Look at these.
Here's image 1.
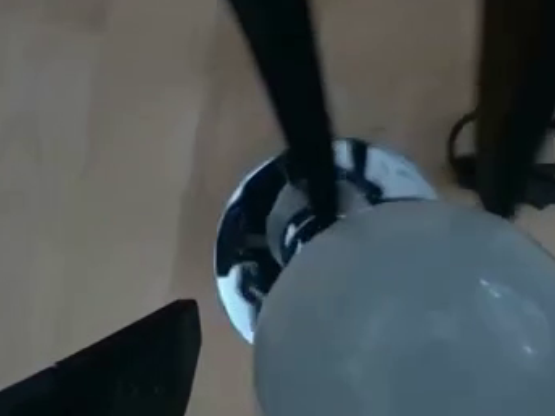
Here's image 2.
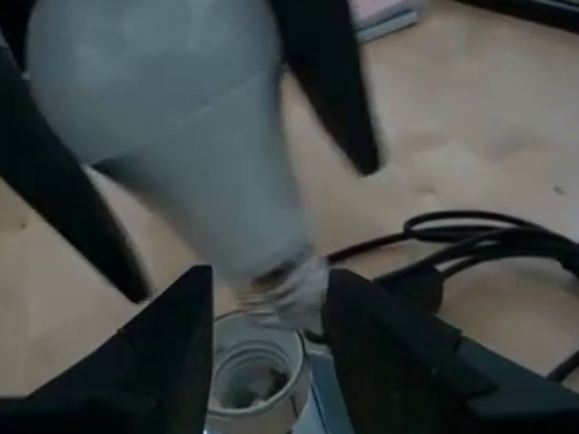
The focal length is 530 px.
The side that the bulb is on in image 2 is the left.
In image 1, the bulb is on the right.
